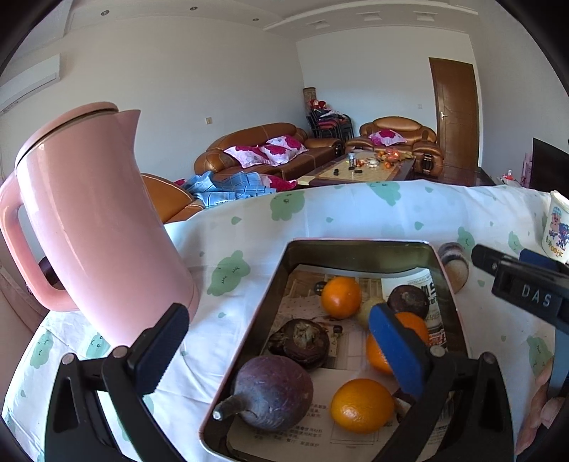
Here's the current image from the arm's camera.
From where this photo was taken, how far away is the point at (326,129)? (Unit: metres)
3.456 metres
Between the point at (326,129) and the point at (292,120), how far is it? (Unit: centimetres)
66.3 centimetres
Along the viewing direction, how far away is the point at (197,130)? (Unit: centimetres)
228.0 centimetres
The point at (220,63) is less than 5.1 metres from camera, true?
yes
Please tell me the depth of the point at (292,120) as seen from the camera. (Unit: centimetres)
356.8 centimetres
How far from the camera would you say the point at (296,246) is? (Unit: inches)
8.9 inches
